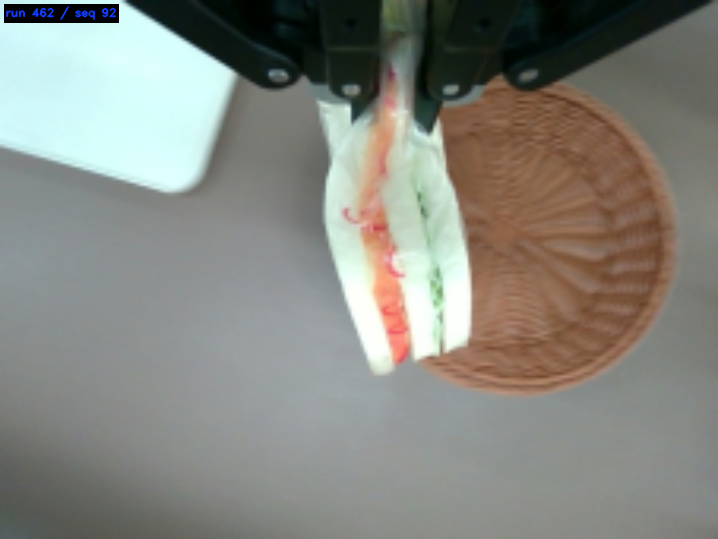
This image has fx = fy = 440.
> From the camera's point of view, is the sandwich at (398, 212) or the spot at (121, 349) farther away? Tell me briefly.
It's the spot at (121, 349).
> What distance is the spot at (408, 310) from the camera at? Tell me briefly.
The camera is 6.5 in from the spot at (408, 310).
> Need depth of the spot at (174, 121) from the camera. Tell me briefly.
18.3 in or so.
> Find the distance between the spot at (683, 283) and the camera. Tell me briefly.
Estimated at 17.1 in.
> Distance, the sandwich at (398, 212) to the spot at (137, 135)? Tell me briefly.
Straight line: 16.7 in.
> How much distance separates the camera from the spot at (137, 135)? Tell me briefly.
Around 18.3 in.
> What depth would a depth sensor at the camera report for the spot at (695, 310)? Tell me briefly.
Maybe 16.9 in.
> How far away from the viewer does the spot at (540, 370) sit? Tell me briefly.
Maybe 15.1 in.
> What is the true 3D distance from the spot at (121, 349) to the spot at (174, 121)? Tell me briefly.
Roughly 9.6 in in a straight line.
